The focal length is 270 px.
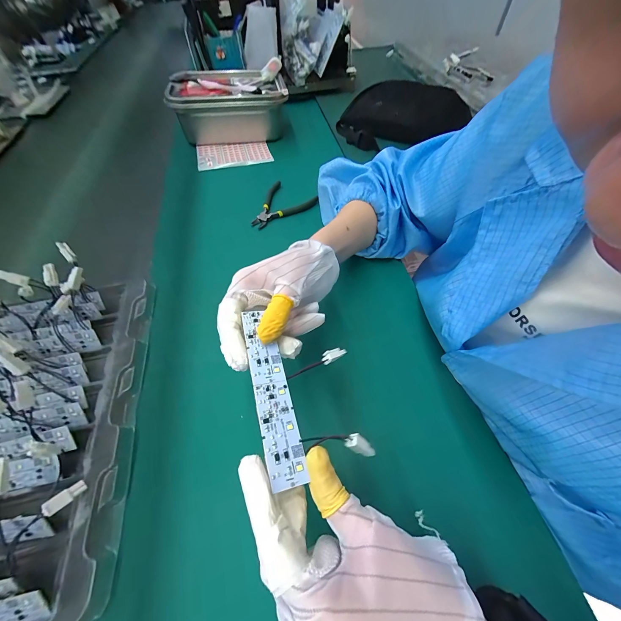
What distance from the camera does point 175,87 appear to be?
536 mm

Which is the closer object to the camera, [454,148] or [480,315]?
[480,315]

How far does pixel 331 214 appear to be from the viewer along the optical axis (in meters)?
0.411

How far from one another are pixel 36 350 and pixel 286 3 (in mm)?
838

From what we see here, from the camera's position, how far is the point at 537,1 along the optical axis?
1.382 meters

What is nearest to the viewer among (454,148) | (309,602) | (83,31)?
(309,602)

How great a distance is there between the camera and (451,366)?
246 mm

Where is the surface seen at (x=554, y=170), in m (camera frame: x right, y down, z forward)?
(0.160, -0.091, 0.175)

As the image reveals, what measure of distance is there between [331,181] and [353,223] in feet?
0.347

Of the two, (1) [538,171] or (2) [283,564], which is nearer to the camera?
(2) [283,564]

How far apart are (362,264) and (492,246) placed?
19.4 centimetres

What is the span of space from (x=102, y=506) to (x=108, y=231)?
65.9 centimetres

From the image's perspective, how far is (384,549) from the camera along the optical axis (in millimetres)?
138

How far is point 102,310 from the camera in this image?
0.340 m

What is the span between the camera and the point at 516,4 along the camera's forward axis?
1345 mm

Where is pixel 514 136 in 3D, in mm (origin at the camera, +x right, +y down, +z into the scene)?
(166, -141, 218)

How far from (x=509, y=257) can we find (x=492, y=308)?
39 millimetres

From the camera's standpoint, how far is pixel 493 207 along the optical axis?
0.204 meters

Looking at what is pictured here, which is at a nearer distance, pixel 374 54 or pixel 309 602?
pixel 309 602

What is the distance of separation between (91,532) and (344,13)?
3.313ft

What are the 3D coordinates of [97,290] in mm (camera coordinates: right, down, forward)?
(-269, -25, 340)

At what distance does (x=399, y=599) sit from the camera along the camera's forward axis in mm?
126

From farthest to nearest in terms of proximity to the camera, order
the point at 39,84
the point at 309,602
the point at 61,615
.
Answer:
the point at 39,84
the point at 61,615
the point at 309,602
